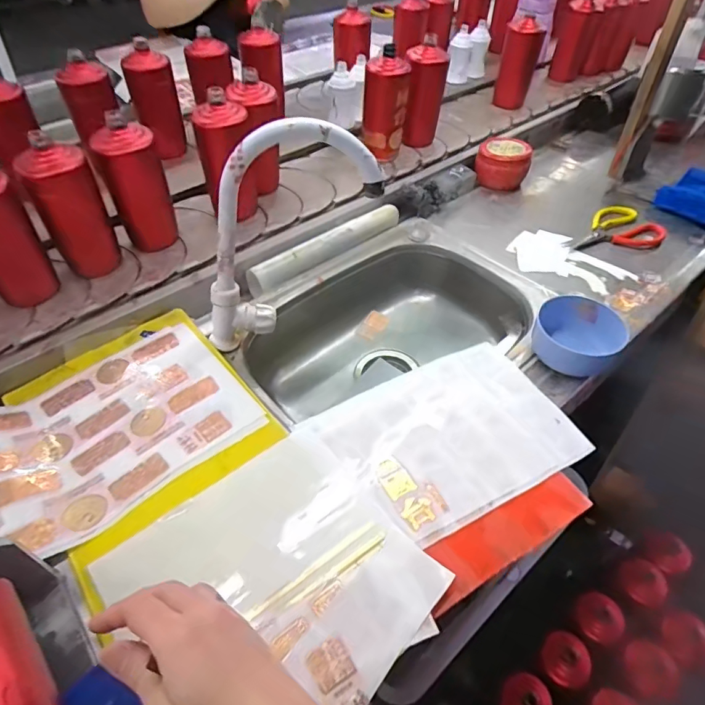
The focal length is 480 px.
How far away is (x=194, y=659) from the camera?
25.9cm

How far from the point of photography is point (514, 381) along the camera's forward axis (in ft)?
2.007

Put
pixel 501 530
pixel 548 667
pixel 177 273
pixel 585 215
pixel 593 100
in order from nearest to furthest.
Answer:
pixel 501 530
pixel 177 273
pixel 548 667
pixel 585 215
pixel 593 100

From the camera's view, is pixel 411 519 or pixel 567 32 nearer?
pixel 411 519

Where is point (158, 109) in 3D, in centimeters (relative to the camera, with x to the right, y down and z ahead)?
(-36.9, -46.2, 90.7)

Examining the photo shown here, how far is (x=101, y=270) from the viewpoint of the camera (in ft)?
2.560

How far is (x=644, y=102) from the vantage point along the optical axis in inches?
34.53

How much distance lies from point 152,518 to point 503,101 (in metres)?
1.205

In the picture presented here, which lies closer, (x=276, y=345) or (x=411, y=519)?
(x=411, y=519)

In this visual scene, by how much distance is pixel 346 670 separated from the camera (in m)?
0.390

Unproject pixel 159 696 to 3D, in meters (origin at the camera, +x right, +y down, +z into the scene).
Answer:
(-0.103, 0.184, 0.256)

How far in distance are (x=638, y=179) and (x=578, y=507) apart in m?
0.785

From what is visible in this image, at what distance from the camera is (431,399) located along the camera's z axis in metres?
0.574

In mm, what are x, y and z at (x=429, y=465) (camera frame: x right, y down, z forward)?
(84, 123, 522)

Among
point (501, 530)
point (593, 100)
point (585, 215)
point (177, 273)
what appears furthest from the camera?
point (593, 100)

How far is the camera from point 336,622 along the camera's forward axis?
0.413m

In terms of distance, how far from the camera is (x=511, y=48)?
110.3 centimetres

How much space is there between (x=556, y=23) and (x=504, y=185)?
0.757 meters

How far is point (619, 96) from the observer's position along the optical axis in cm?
113.4

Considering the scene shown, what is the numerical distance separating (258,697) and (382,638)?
0.178 meters

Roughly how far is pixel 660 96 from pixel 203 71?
3.280ft

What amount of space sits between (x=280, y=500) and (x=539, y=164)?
96.9 centimetres
